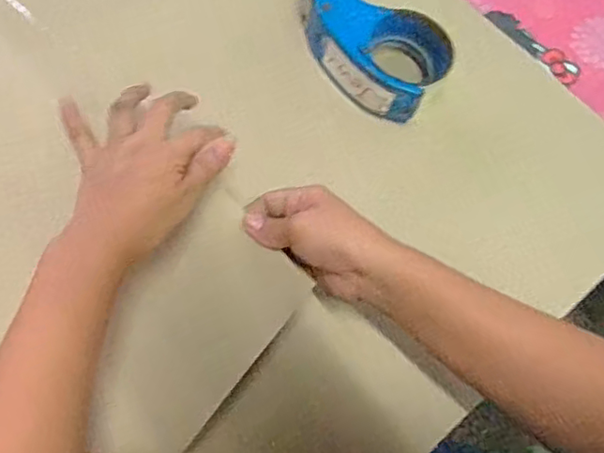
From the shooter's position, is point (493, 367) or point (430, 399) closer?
point (493, 367)

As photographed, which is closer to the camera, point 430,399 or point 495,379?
point 495,379

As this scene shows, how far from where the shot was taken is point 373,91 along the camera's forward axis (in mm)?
504

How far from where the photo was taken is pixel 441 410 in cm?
44.9

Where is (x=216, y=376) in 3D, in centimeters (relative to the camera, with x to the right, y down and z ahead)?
(-6.0, 9.8, 41.2)

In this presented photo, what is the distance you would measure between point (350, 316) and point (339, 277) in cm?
7.6

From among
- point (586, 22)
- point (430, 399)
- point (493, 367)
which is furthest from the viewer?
point (586, 22)

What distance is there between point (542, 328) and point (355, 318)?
142 mm

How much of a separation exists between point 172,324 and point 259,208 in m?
0.105

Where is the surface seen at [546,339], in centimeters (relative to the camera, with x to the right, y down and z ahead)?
(14.8, 6.4, 38.3)

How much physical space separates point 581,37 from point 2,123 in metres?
0.574

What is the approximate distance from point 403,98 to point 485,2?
0.196 meters

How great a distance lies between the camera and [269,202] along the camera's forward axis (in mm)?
448

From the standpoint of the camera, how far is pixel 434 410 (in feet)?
1.470

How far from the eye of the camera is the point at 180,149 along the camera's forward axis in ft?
1.297

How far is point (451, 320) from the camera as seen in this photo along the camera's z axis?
1.297ft

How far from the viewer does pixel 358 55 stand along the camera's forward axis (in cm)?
49.2

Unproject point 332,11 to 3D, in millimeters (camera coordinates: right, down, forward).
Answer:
(27, -197, 503)

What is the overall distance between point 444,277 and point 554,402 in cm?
9.2

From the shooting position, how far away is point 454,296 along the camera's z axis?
395 millimetres

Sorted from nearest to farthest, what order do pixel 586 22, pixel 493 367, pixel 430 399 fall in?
1. pixel 493 367
2. pixel 430 399
3. pixel 586 22

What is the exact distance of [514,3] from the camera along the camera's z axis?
0.599 metres
